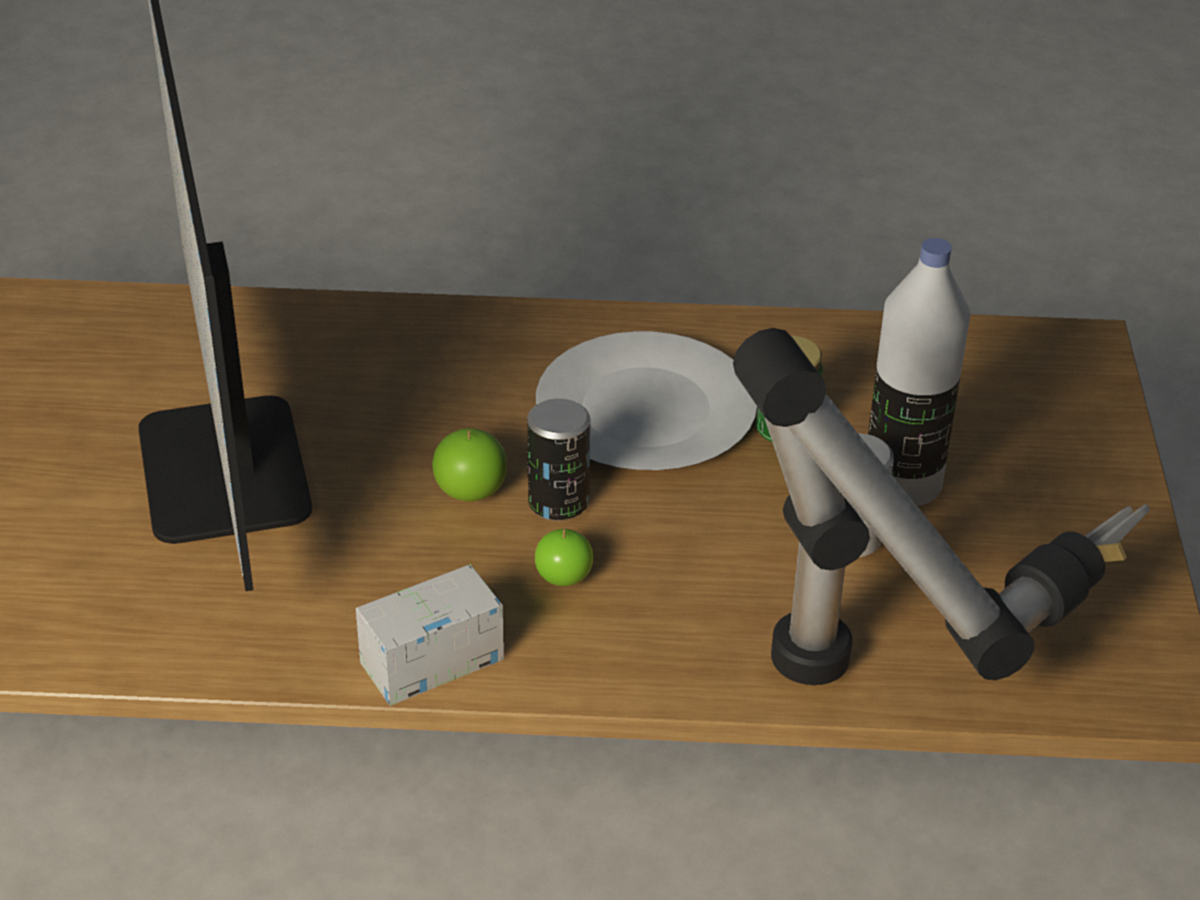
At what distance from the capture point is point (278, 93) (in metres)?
4.316

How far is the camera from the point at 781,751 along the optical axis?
2938 mm

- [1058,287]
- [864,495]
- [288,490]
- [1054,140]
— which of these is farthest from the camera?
[1054,140]

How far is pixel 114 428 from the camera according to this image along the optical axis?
230.8 centimetres

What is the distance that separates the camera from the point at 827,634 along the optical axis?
199.9cm

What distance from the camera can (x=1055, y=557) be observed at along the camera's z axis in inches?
77.89

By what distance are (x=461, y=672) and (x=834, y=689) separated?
36.7 cm

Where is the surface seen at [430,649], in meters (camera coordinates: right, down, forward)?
(-0.163, 0.192, 1.976)

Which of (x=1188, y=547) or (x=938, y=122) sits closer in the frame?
(x=1188, y=547)

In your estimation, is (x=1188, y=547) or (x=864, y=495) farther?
(x=1188, y=547)

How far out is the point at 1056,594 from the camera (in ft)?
6.427

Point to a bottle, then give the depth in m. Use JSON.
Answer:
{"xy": [920, 371], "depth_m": 2.109}

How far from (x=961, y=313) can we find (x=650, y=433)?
0.401 metres

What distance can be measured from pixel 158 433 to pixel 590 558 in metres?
0.531

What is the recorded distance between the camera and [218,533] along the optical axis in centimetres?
216.7

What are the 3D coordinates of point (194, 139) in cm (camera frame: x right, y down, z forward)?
(-82.4, -63.1, 417.2)

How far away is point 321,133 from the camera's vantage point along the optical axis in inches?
165.25

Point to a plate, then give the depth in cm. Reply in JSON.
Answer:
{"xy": [652, 398], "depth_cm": 235.8}

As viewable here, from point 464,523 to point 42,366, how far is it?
0.569m
